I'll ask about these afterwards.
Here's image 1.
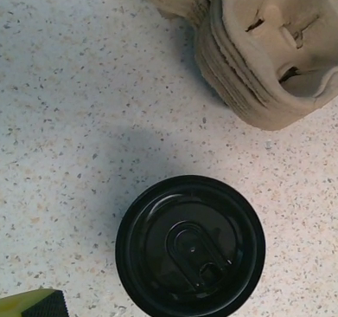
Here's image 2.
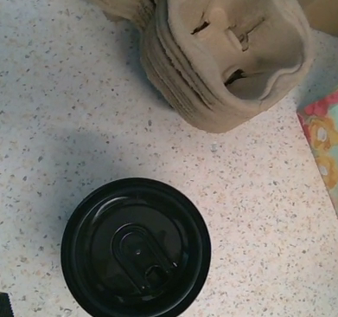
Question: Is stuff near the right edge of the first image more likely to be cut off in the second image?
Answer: No.

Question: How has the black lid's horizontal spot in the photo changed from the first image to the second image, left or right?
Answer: Left.

